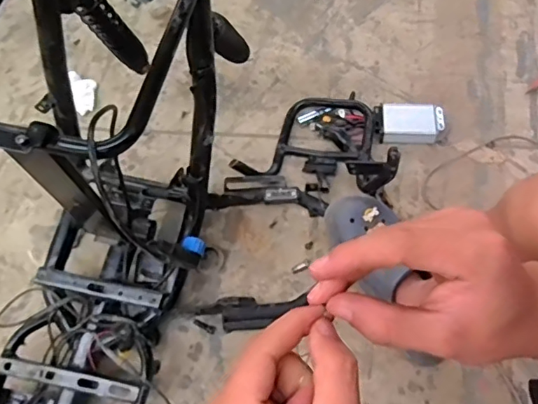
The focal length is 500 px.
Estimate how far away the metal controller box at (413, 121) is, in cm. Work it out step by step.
Opposite edges: (382, 123), (445, 123)
Physical span ~ 12.2 cm
Apparent span = 445 - 382 = 63 px
Distance from the camera = focal length * physical span / apparent span = 500 * 12.2 / 63 = 96.8 cm
